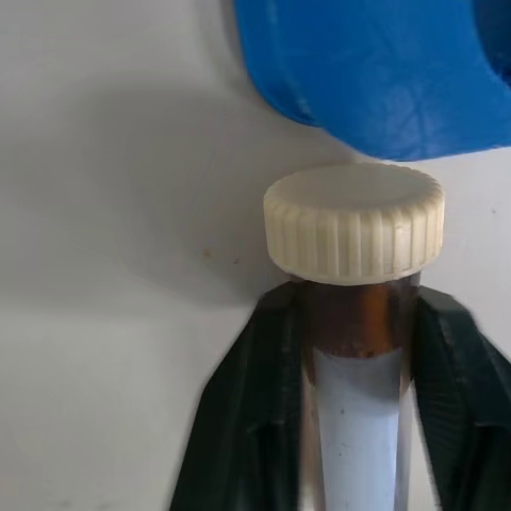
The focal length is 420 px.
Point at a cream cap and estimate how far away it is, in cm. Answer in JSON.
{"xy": [351, 223], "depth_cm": 6.9}
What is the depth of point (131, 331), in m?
0.109
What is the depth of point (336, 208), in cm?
7.1
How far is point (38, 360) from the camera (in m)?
0.109
